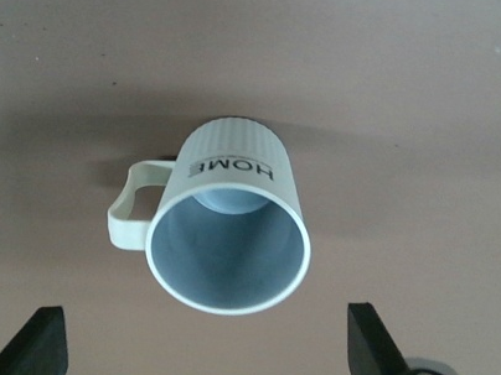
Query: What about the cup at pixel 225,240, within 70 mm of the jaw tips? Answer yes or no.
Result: No
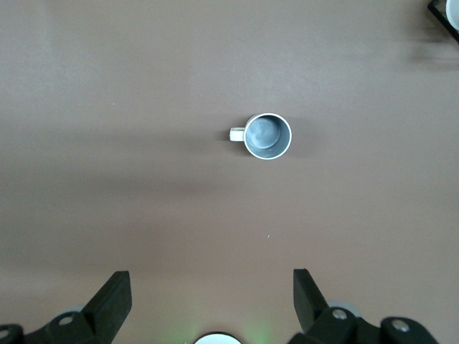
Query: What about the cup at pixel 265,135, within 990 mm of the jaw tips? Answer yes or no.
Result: Yes
